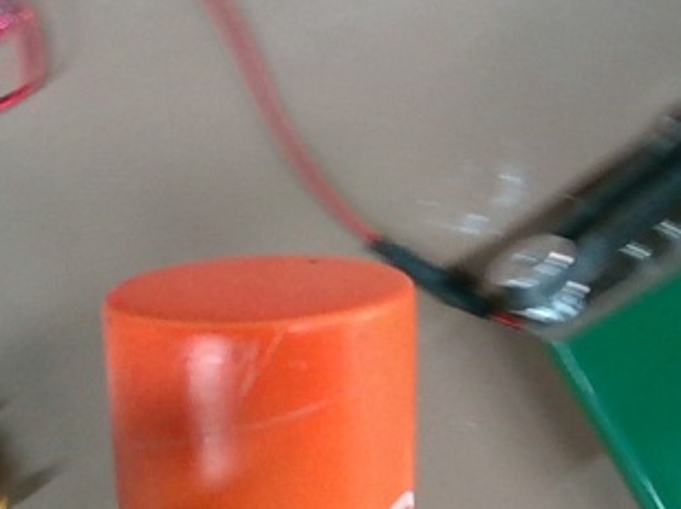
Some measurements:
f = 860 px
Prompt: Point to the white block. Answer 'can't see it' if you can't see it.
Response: can't see it

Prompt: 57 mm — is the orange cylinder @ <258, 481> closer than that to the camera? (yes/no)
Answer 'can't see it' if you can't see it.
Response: No

